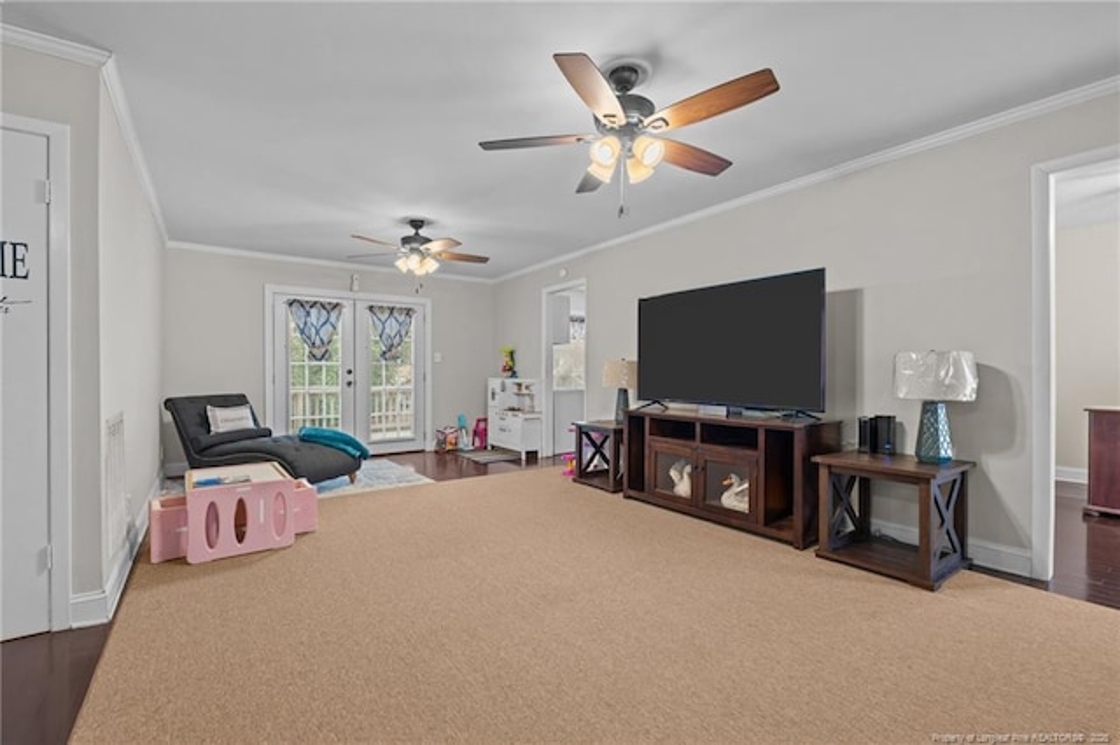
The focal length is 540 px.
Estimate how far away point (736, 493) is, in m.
3.746
